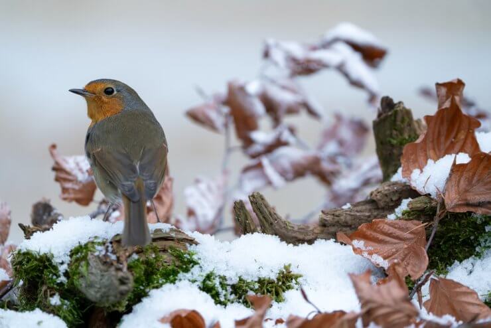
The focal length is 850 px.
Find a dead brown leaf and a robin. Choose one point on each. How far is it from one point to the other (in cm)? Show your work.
Dead brown leaf: pixel (285, 168), depth ≈ 79.5 cm
Robin: pixel (125, 152), depth ≈ 65.7 cm
Offset across the image ≈ 13.1 cm
Depth offset = 79.5 − 65.7 = 13.8 cm
Straight-line distance = √(offset across the image² + depth offset²) = √(13.1² + 13.8²) = 19.0 cm
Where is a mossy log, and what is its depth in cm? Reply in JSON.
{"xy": [326, 218], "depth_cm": 62.1}
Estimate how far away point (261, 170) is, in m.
0.785
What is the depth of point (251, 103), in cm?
79.9
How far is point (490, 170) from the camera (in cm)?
55.1
